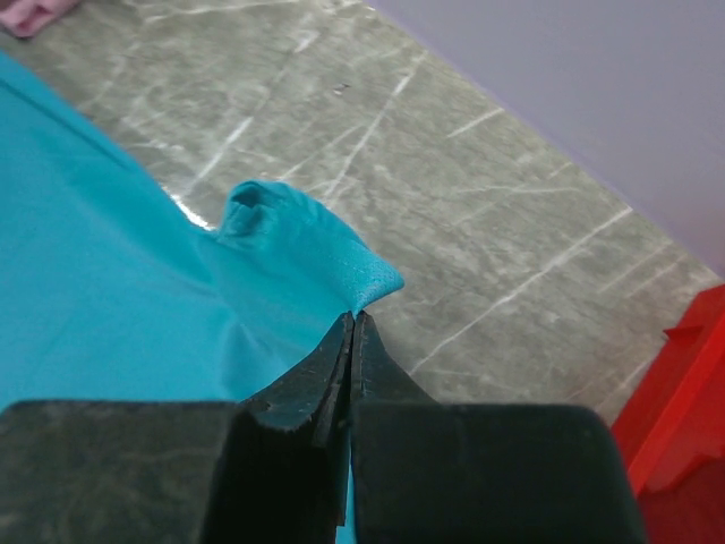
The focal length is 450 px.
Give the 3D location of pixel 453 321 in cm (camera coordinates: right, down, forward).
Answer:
(6.8, 4.2, 36.8)

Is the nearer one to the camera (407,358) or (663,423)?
(663,423)

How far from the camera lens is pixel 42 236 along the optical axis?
341 millimetres

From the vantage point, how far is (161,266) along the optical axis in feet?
1.086

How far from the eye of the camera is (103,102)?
1.283ft

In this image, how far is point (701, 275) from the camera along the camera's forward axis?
1.292 ft

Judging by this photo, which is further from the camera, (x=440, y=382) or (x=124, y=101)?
(x=124, y=101)

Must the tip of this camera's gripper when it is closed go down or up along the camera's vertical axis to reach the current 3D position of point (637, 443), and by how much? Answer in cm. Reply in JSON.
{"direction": "down", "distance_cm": 9.6}

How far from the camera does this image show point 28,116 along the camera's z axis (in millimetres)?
363

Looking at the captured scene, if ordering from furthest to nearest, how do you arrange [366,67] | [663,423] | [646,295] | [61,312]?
[366,67] > [646,295] > [61,312] > [663,423]

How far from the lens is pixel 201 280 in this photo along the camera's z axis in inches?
12.72

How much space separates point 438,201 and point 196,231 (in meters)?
0.201

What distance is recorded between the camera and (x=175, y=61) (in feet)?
1.331

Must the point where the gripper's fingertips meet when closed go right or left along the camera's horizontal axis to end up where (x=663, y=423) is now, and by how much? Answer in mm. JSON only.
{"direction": "right", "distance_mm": 193}

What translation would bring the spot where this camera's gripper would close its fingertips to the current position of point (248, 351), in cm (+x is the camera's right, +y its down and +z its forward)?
(-8.1, 3.9, 16.5)

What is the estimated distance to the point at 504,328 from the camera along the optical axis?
37.0 cm

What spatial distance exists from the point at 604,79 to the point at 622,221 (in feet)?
0.433

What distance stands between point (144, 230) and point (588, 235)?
370 millimetres

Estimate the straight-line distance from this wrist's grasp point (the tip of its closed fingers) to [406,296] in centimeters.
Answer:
22.3

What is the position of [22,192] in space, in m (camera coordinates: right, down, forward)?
(-0.276, -0.061, 0.349)

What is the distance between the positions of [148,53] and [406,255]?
0.300m

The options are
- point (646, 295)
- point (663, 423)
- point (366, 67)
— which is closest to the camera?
point (663, 423)

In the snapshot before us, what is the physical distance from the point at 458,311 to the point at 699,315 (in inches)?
7.58

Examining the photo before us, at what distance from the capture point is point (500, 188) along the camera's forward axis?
15.72 inches

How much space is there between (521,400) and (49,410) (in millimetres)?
366

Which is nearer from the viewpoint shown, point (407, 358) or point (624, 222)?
point (407, 358)

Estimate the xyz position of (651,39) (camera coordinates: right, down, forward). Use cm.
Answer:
(18.2, -15.0, 28.7)
